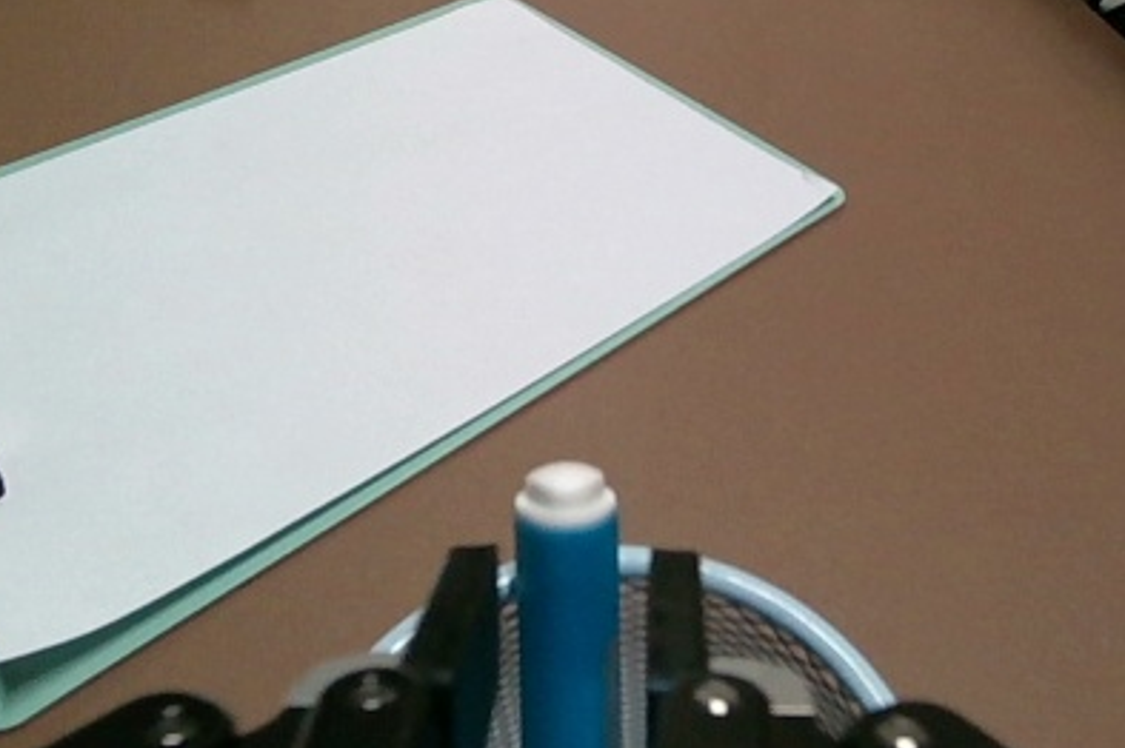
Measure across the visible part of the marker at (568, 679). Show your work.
True size ≈ 1.4 cm
Endpoints: (521, 679), (618, 679)
Size in pixels = 618 − 521 = 97 px
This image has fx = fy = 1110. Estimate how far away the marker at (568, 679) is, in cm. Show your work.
Distance = focal length × true size ÷ size in pixels = 1110 × 1.4 ÷ 97 = 16.0 cm
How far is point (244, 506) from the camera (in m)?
0.293
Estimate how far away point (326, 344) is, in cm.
34.4
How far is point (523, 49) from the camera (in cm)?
49.4
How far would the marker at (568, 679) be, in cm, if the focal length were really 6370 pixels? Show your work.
Distance = focal length × true size ÷ size in pixels = 6370 × 1.4 ÷ 97 = 91.9 cm
